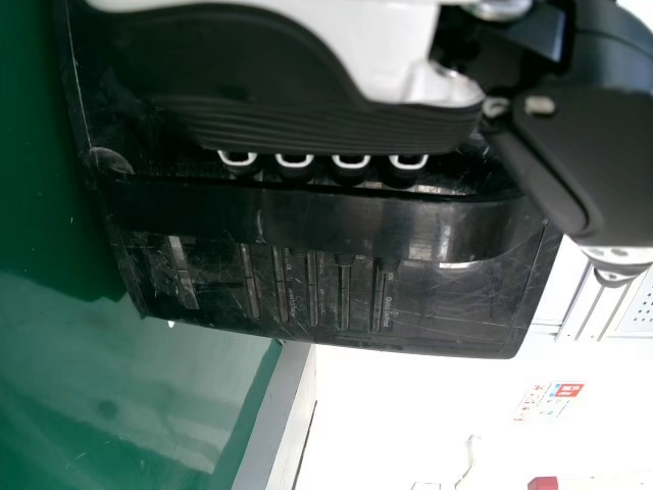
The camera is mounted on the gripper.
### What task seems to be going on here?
Unclear; perhaps handling a slotted black holder

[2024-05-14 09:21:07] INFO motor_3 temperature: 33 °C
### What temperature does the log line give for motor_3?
33 °C

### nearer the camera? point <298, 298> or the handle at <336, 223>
The handle at <336, 223>.

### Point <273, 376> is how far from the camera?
63.5 cm.

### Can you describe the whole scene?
A scuffed black plastic tray or holder with narrow slots fills much of the view, with black and white mechanical parts above it. A shiny green surface is on the left, and a bright, washed-out white area with a small red and white label is at the lower right.

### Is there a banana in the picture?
No, there is no banana in view.

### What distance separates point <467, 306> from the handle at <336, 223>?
8.2 cm.

